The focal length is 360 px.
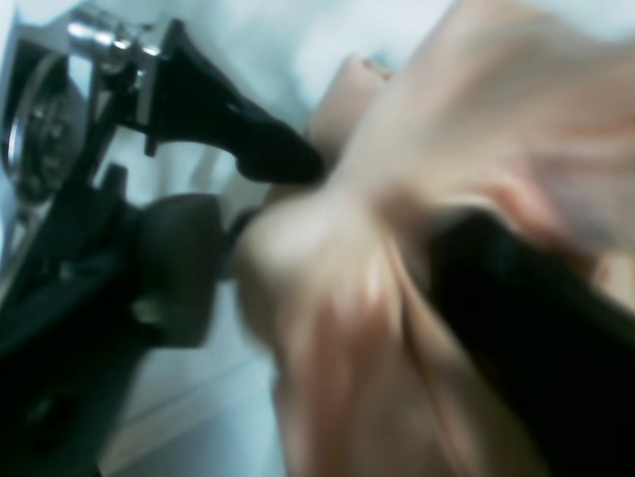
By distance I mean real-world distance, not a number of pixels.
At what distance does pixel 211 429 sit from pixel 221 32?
25.4 cm

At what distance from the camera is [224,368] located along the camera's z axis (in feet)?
0.696

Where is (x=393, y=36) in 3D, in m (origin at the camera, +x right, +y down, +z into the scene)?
(0.043, -0.113, 0.202)

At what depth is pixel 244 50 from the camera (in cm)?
24.1

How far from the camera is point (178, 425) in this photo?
0.718 feet

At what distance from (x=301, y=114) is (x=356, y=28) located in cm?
6.0

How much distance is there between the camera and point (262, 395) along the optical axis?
0.201 meters

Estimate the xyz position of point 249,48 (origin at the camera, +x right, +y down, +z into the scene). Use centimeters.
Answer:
(-4.4, -12.5, 23.9)

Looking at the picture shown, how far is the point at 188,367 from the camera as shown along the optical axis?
0.726ft

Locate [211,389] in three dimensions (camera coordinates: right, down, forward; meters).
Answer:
(-0.062, 0.088, 0.213)

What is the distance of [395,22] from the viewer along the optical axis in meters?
0.203

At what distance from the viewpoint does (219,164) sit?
231 millimetres

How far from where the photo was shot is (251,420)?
20.2 centimetres

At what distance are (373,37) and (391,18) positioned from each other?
0.014 meters

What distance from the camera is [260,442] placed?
199 millimetres
